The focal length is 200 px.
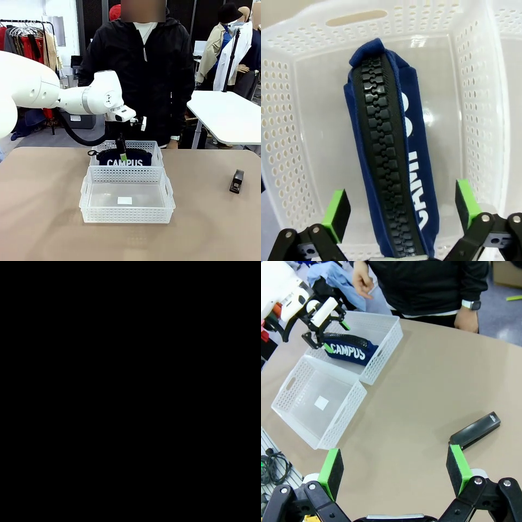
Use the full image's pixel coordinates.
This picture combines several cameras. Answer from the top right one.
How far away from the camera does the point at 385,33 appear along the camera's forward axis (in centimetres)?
18.6

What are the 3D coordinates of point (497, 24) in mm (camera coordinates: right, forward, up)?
(110, 162, 110)

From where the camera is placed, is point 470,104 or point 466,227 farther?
point 470,104

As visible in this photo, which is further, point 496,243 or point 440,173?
point 440,173

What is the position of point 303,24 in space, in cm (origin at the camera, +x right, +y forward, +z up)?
(-7.2, 13.6, 8.9)

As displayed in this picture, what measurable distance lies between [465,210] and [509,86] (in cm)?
16.4

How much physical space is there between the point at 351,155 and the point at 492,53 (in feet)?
0.57

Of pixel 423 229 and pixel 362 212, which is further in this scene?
pixel 362 212

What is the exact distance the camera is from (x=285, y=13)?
19.3 centimetres

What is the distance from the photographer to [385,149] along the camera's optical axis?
13.0cm

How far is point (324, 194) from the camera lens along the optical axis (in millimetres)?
227

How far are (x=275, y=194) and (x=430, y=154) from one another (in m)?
0.17

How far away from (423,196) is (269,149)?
0.17 m

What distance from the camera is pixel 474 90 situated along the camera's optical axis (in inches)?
6.78

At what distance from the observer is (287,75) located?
0.19 metres

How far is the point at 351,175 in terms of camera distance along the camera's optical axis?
22.3 centimetres

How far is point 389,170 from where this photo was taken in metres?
0.13
